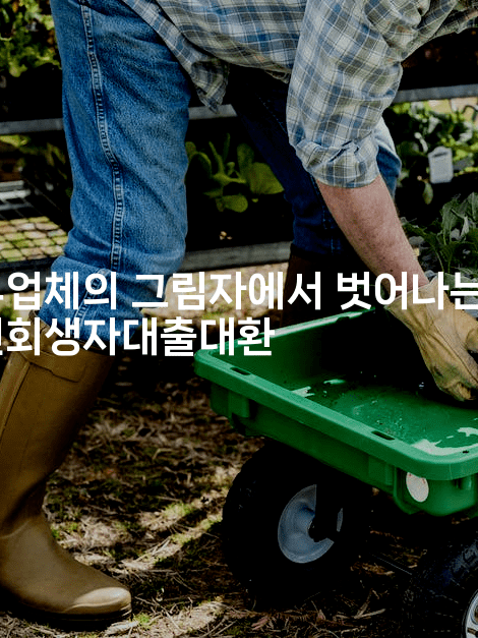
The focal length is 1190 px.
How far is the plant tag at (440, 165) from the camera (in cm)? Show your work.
Opposite edges: (440, 146), (440, 183)
True size ≈ 10.1 cm
Apparent size = 183 - 146 = 37 px
Distance from the camera = focal length * true size / apparent size = 1190 * 10.1 / 37 = 324.8 cm
